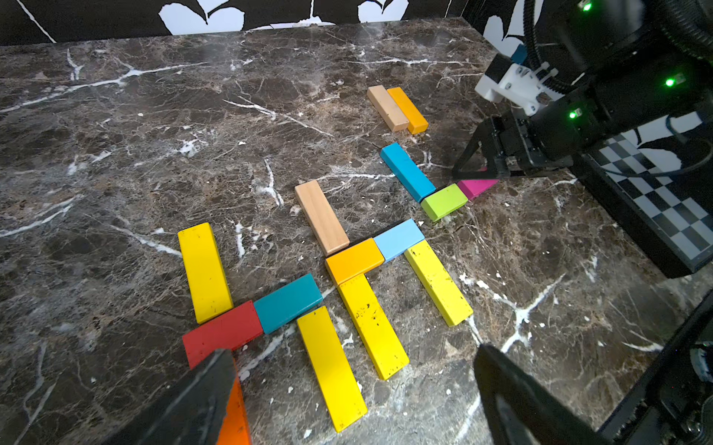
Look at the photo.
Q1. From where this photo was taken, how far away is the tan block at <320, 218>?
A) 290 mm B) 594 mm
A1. A)

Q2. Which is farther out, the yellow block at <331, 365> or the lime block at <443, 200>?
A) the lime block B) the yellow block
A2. A)

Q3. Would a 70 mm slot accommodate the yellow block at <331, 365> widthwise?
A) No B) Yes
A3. B)

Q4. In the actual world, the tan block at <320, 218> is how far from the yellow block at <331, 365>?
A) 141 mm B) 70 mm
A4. A)

